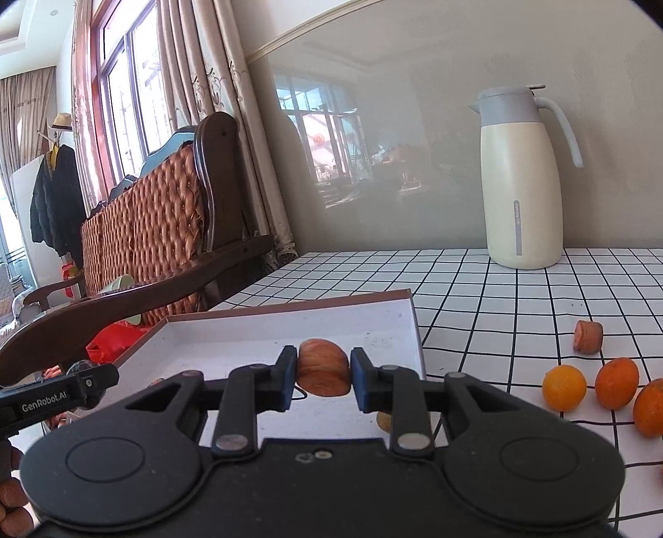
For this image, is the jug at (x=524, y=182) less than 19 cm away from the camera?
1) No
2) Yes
1)
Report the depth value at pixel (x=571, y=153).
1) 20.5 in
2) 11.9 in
2)
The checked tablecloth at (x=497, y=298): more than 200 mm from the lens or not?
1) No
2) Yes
2)
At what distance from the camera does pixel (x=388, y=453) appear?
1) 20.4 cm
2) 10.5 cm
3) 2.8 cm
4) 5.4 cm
4)
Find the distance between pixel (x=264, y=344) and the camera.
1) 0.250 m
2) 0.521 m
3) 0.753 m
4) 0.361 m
4)
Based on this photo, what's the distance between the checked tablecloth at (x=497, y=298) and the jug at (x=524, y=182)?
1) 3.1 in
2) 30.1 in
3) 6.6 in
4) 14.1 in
3)
